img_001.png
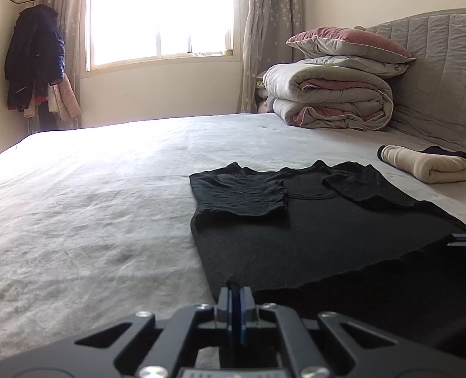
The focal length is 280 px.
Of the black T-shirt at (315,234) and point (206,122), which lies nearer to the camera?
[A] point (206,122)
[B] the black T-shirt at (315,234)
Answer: [B] the black T-shirt at (315,234)
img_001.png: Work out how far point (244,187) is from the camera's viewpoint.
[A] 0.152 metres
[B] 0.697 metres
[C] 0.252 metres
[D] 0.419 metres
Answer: [D] 0.419 metres
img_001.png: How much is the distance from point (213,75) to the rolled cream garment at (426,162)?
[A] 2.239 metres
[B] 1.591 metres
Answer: [A] 2.239 metres
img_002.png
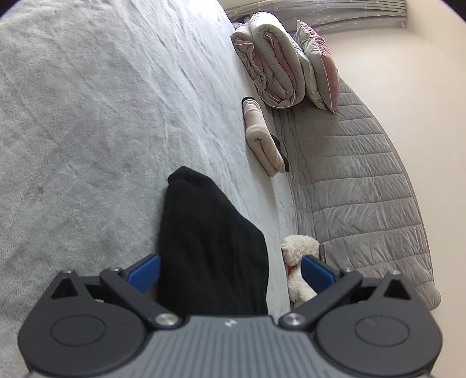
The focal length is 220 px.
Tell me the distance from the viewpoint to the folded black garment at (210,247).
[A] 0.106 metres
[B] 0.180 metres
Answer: [B] 0.180 metres
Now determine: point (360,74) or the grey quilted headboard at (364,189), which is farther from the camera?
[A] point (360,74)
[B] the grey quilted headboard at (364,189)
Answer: [A] point (360,74)
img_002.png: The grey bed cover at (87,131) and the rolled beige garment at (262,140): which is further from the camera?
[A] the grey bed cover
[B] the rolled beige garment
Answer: [B] the rolled beige garment
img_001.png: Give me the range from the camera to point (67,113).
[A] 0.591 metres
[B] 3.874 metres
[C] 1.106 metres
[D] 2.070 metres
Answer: [D] 2.070 metres
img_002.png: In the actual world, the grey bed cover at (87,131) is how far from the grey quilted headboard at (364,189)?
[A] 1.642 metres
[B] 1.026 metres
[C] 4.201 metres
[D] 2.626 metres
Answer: [B] 1.026 metres
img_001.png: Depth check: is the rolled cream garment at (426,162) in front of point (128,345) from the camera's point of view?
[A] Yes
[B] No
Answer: [B] No
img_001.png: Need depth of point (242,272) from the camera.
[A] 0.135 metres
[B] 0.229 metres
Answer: [B] 0.229 metres
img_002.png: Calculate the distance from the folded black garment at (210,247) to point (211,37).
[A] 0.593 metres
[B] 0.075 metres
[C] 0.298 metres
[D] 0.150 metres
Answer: [A] 0.593 metres
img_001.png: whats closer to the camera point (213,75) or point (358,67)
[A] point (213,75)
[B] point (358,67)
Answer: [B] point (358,67)
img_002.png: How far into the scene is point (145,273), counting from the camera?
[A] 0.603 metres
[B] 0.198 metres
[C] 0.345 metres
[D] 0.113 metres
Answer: [D] 0.113 metres
